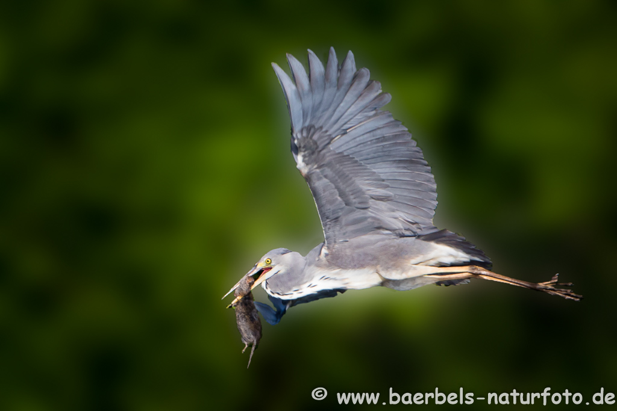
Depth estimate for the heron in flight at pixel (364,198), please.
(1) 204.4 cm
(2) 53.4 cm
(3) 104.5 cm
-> 1
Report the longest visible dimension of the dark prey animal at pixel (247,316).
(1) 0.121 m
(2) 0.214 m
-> 2
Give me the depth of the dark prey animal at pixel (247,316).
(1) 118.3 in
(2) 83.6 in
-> 2
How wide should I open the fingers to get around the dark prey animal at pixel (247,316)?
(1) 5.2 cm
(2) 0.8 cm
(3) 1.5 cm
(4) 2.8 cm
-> 1
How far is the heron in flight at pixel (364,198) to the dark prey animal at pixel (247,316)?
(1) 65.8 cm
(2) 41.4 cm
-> 2
